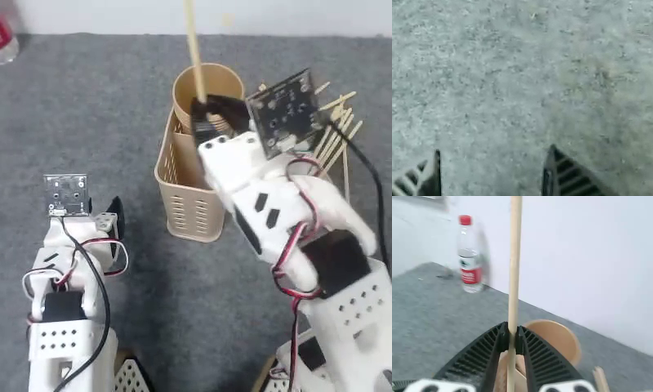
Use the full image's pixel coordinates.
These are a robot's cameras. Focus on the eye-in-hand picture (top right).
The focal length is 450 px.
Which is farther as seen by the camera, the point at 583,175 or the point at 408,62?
the point at 408,62

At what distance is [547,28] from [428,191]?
0.381 ft

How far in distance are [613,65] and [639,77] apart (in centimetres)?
1.2

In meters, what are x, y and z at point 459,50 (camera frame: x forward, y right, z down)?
(0.197, -0.028, -0.021)

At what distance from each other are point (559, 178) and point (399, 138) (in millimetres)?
83

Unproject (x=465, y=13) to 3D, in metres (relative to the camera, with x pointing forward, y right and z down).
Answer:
(0.206, -0.026, -0.039)

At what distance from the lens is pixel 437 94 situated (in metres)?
0.19

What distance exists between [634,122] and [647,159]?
1.6 cm

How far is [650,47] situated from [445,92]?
3.78 inches

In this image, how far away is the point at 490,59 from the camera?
0.20 m

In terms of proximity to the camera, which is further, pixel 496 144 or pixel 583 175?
pixel 496 144

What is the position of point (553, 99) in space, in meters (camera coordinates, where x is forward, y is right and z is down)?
(0.195, 0.013, 0.001)

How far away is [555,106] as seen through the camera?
0.635 feet

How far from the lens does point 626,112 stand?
0.20 metres

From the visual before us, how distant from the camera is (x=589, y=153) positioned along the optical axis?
0.19 metres

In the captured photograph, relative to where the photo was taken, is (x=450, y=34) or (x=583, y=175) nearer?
(x=583, y=175)

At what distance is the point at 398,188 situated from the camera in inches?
4.28

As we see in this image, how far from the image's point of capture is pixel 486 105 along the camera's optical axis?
0.19 m

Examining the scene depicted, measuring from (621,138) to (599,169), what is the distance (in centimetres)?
1.7

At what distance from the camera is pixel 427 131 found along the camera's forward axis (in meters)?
0.18

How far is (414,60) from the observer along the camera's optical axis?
0.630 feet
